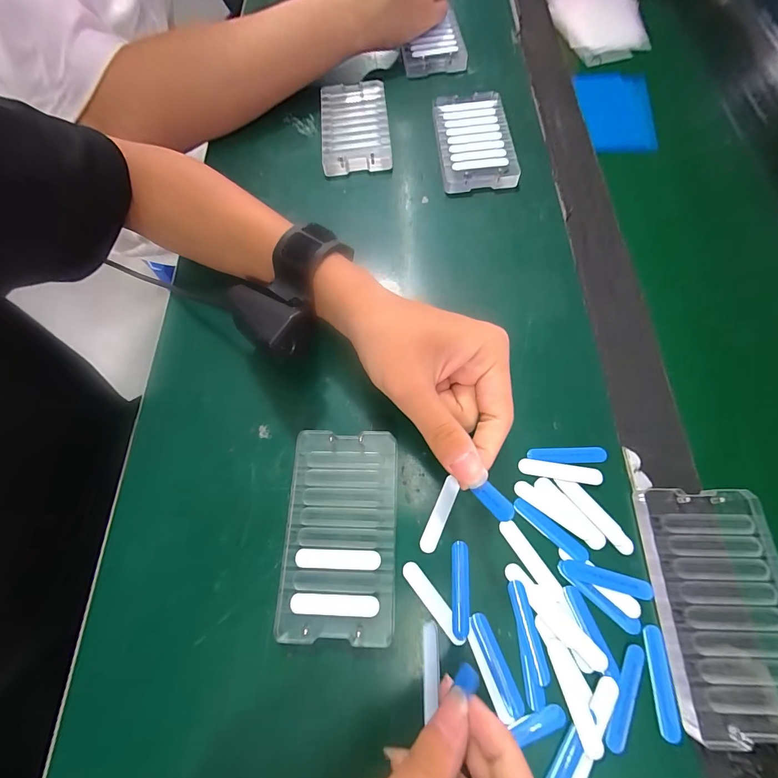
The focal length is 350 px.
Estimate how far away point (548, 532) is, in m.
0.217
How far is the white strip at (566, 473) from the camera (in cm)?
23.1
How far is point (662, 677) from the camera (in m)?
0.187
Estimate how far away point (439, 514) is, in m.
0.224
